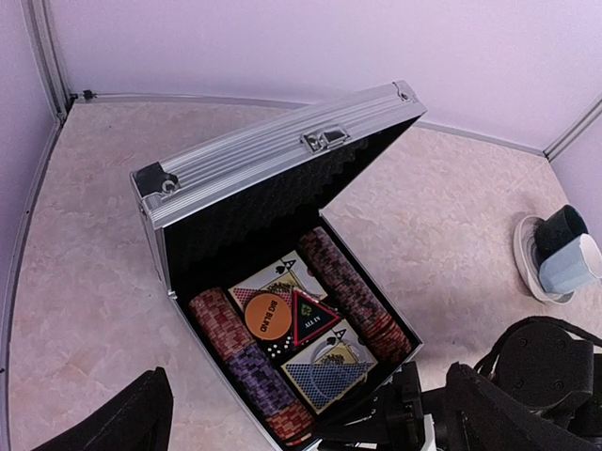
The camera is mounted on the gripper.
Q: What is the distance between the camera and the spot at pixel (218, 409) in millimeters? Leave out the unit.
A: 299
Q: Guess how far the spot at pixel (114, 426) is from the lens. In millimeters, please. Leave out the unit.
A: 62
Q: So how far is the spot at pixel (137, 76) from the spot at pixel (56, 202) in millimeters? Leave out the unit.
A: 249
